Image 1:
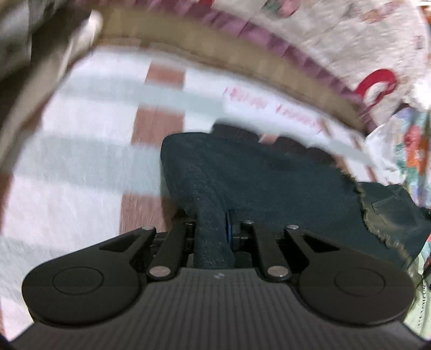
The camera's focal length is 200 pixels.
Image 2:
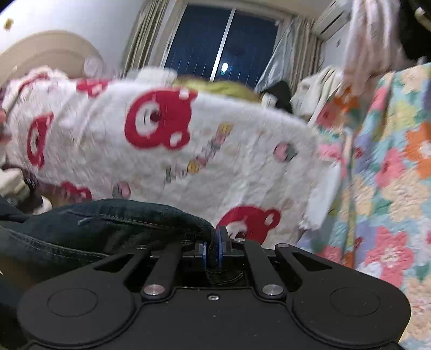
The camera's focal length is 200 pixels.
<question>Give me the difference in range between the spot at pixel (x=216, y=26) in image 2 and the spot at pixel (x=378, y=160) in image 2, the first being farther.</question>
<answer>Around 135.4 centimeters deeper.</answer>
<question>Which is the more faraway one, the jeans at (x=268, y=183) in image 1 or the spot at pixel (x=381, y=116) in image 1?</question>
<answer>The spot at pixel (x=381, y=116) in image 1 is further.</answer>
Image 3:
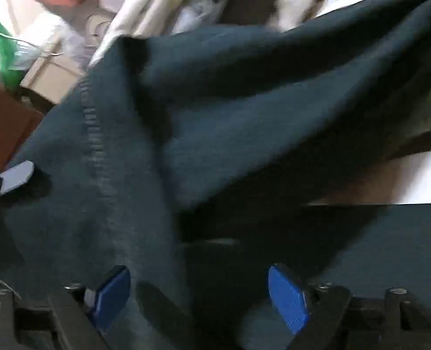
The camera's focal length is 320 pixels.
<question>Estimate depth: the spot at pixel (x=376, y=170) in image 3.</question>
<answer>It's roughly 21.9 centimeters from the lens.</answer>
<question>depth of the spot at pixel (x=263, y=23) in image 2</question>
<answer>Approximately 180.9 centimeters.</answer>
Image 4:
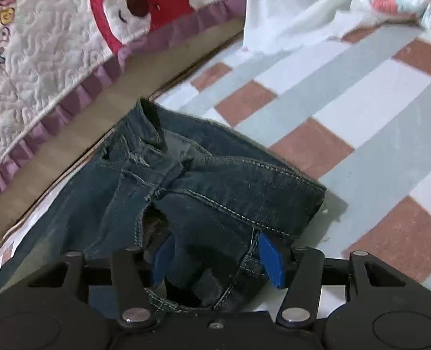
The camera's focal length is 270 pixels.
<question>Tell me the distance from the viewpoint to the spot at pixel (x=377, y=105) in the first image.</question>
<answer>The spot at pixel (x=377, y=105) in the first image sits about 52.9 centimeters away.</answer>
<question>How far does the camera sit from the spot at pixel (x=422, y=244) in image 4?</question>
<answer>It's roughly 13.6 centimeters from the lens.</answer>
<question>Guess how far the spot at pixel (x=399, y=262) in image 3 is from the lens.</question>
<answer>Maybe 17.0 centimeters.</answer>
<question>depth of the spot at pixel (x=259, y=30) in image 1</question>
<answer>The camera is 35.2 centimeters from the spot at pixel (x=259, y=30) in image 1.</answer>
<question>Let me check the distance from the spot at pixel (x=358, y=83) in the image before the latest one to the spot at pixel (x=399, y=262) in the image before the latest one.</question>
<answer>The distance is about 10.5 centimeters.</answer>
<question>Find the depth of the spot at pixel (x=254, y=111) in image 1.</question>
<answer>37.7 centimeters or so.</answer>
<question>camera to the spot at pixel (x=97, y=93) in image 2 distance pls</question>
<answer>It's roughly 58.2 centimeters from the lens.</answer>
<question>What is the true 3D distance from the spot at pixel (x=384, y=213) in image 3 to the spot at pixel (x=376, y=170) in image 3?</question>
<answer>About 3.6 centimeters.</answer>
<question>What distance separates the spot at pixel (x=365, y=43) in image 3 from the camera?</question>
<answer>Maybe 16.6 centimeters.</answer>
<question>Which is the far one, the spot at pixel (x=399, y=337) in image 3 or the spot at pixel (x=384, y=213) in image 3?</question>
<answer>The spot at pixel (x=384, y=213) in image 3 is further.</answer>
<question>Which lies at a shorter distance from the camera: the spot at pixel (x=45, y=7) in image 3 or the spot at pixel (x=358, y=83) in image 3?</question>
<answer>It looks like the spot at pixel (x=358, y=83) in image 3 is nearer.</answer>
